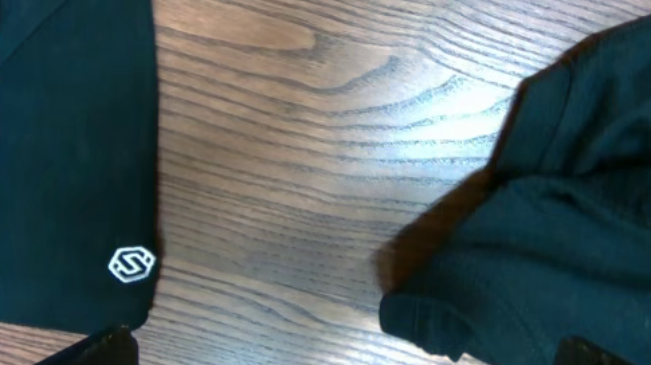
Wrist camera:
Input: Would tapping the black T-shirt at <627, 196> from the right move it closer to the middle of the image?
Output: yes
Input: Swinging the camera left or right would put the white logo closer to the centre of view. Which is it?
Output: left
